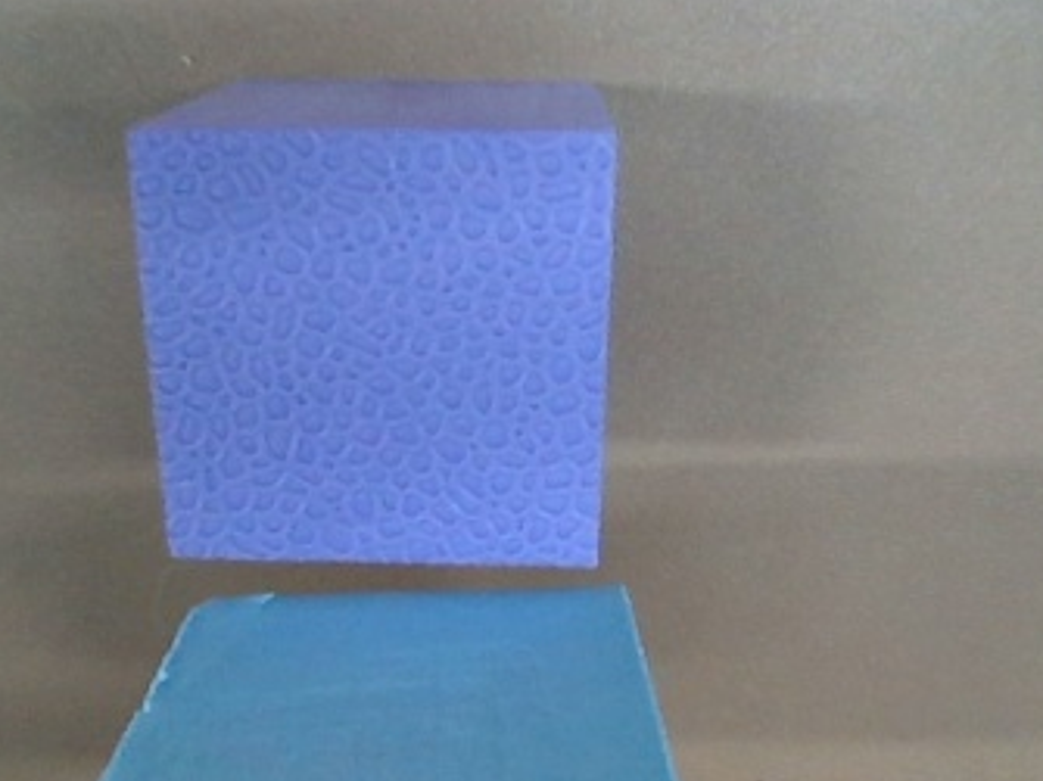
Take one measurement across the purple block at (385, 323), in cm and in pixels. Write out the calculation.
True span ~ 6.3 cm
Edges: (144, 320), (608, 327)
Span in the image = sqrt((608 - 144)**2 + (327 - 320)**2) = 464 px
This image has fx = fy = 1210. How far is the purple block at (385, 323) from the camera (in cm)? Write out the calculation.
Distance from the camera = focal length * true span / span in the image = 1210 * 6.3 / 464 = 16.4 cm
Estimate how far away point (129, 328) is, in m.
0.226
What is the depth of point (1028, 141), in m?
0.206
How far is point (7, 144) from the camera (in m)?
0.214
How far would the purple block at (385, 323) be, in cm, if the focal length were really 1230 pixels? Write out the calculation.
Distance from the camera = focal length * true span / span in the image = 1230 * 6.3 / 464 = 16.7 cm
